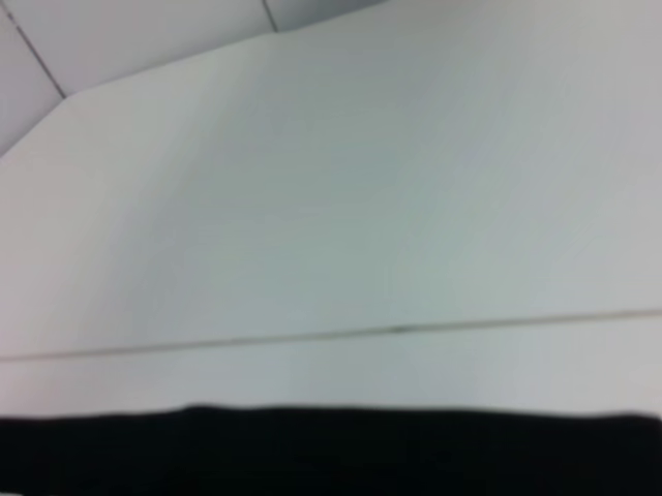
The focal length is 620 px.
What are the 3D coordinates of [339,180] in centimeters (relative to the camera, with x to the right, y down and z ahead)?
(0.2, -5.7, 51.6)

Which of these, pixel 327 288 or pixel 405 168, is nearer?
pixel 327 288

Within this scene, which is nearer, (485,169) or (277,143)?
(485,169)

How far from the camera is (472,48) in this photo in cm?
61.9

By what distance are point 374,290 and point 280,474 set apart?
131 mm

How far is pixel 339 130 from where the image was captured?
0.587 metres

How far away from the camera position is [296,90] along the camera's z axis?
0.708 metres

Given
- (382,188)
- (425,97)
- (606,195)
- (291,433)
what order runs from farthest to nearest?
(425,97)
(382,188)
(606,195)
(291,433)

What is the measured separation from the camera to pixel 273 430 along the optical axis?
1.082ft

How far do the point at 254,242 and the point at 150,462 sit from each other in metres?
0.194

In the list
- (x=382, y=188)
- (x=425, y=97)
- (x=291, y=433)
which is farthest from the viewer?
(x=425, y=97)

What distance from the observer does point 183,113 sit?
78.7cm

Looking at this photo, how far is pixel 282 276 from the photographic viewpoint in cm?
44.0

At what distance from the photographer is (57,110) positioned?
3.353 feet

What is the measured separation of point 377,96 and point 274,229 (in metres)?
0.203

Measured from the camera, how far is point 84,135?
868 millimetres

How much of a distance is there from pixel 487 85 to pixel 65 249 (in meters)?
0.422

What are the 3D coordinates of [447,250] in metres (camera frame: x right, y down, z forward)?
(0.070, 0.001, 0.397)

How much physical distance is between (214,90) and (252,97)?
0.304ft

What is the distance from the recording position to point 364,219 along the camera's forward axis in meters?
0.458

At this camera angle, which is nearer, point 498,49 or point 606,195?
point 606,195

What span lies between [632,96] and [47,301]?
493 mm

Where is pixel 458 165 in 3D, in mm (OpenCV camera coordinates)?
(91, -63, 468)
